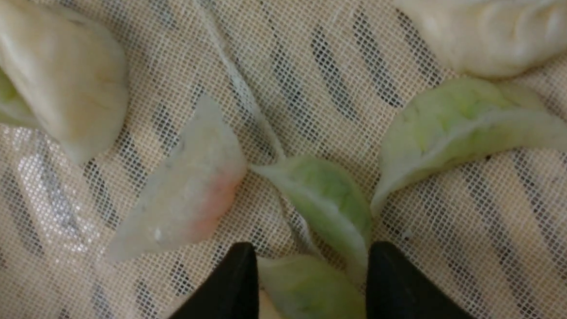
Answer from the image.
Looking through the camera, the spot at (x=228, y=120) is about 13.2 centimeters away.
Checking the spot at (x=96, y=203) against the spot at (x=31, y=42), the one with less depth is the spot at (x=31, y=42).
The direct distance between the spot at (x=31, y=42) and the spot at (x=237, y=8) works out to 5.5 centimeters.
